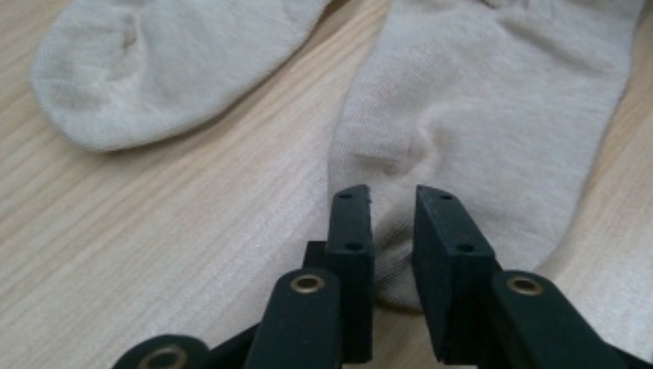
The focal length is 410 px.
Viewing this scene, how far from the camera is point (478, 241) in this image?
0.073m

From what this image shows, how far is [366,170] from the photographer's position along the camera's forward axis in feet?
0.359

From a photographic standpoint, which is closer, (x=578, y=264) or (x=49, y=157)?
(x=578, y=264)

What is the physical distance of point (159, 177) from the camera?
0.133m

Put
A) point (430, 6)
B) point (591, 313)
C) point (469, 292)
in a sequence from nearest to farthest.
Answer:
point (469, 292) → point (591, 313) → point (430, 6)

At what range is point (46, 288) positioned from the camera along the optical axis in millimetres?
118

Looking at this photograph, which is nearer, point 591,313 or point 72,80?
point 591,313

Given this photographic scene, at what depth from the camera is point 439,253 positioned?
7.5cm

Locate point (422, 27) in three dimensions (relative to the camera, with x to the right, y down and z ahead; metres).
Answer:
(0.033, -0.053, 0.138)

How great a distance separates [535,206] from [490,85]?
0.047 meters

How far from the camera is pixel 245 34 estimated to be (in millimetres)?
159

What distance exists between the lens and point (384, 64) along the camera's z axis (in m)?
0.126

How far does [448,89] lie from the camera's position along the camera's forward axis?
0.126 metres

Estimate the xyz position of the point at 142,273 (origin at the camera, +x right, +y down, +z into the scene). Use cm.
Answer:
(-5.2, 2.5, 11.8)

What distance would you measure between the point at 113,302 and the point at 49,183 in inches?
1.90

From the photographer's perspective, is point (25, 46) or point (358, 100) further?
point (25, 46)

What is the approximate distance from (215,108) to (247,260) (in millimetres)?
54

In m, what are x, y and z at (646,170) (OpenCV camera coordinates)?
(0.101, -0.005, 0.122)

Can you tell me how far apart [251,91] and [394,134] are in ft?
0.197

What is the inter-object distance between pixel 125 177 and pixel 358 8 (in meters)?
0.107

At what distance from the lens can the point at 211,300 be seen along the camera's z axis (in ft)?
0.372

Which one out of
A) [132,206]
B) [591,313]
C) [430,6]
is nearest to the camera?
[591,313]

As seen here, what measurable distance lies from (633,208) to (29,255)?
180 mm
